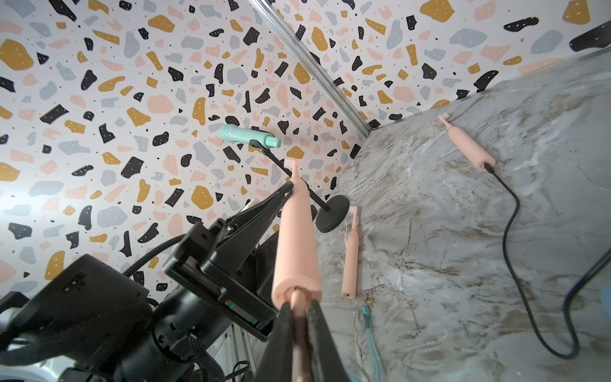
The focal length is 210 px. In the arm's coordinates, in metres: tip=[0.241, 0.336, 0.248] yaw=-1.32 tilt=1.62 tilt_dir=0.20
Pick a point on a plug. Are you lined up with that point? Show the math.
Plug: at (298, 294)
Going straight down, the gripper lands at: (302, 312)
Error right in the image ≈ 0.004 m
Error up in the image ≈ 0.002 m
Image right, in the arm's axes = (cos(yaw), sin(yaw)) = (cos(-1.32), sin(-1.32)) = (0.248, -0.969)
Image up, in the arm's axes = (-sin(yaw), cos(yaw)) = (0.969, 0.248)
Move = error right · image right + error up · image up = 0.004 · (0.248, -0.969) + 0.002 · (0.969, 0.248) = (0.003, -0.003) m
Goal = tip + move = (0.241, 0.336) + (0.003, -0.003) = (0.244, 0.333) m
Length of the move = √(0.003² + (-0.003)²) = 0.004 m
Lined up (within 0.02 m)? 0.004 < 0.02, so yes
